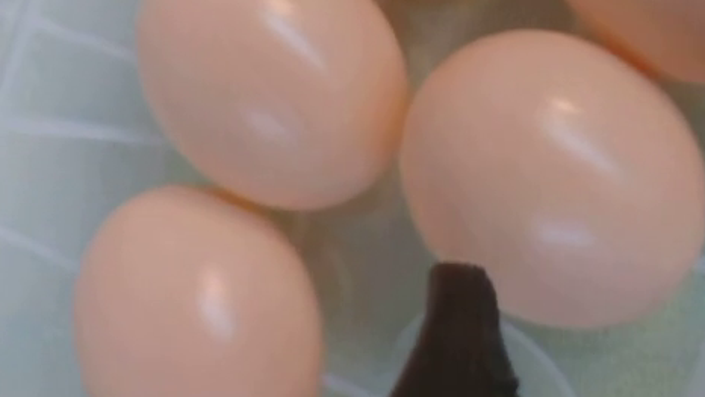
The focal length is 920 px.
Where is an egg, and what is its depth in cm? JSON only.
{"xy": [552, 178], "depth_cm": 12.6}
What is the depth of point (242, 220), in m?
0.157
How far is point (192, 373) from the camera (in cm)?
14.2
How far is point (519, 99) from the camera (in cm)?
12.8
